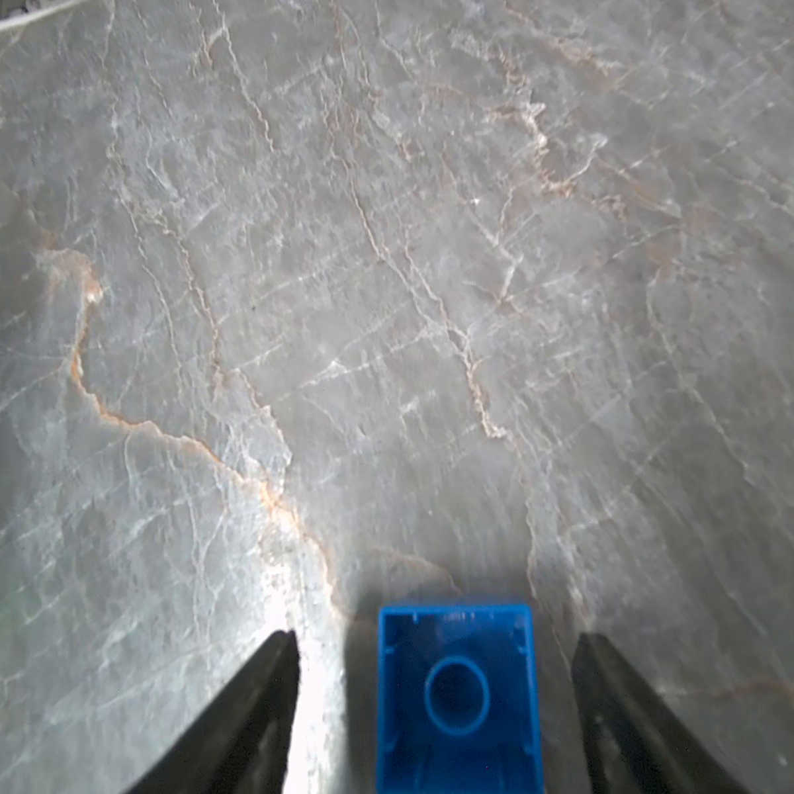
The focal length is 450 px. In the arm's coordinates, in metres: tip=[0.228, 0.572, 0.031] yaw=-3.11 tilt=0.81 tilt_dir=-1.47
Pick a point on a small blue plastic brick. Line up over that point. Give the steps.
Small blue plastic brick: pixel (459, 726)
Spot straight below the gripper: (447, 652)
Gap right in the picture ≈ 0.003 m
Gap up in the picture ≈ -0.010 m
Picture right, in the arm's axes = (cos(yaw), sin(yaw)) = (cos(-3.11), sin(-3.11)) = (-1.000, -0.032)
Picture up, in the arm's axes = (-sin(yaw), cos(yaw)) = (0.032, -1.000)
Move = gap right × picture right + gap up × picture up = 0.003 × (-1.000, -0.032) + (-0.010) × (0.032, -1.000) = (-0.003, 0.010) m
Target = tip + move = (0.228, 0.572) + (-0.003, 0.010) = (0.225, 0.582) m
Length of the move = √((-0.003)² + 0.010²) = 0.010 m
Lined up already (within 0.02 m)? 0.010 < 0.02, so yes
